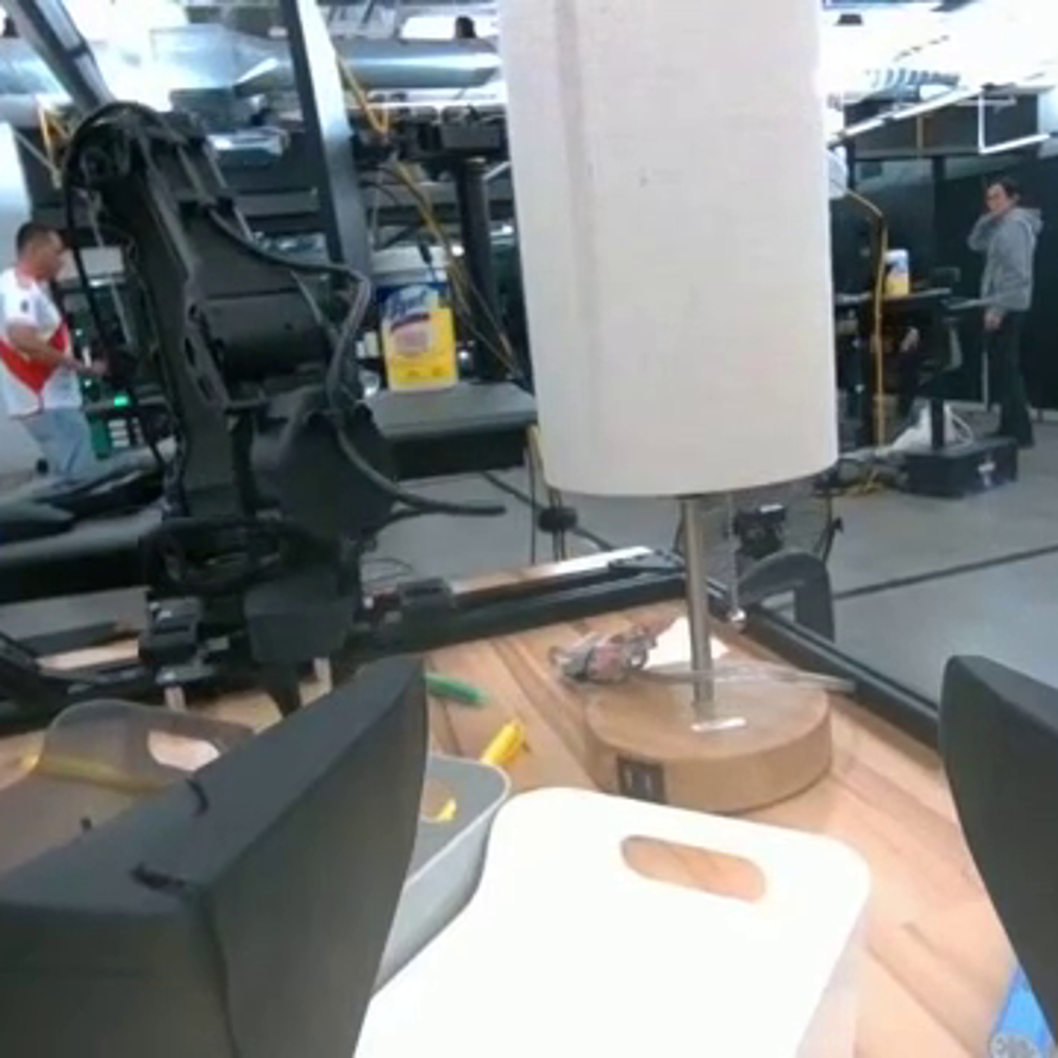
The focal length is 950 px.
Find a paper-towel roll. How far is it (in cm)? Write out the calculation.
Location: (671, 163)
Edges: (521, 251), (826, 234)
Apparent size = sqrt((826 - 521)**2 + (251 - 234)**2) = 305 px
True size ~ 13.8 cm
Distance = focal length * true size / apparent size = 950 * 13.8 / 305 = 43.0 cm
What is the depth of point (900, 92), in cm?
501.2
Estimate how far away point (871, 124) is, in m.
4.976
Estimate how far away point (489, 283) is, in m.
1.507
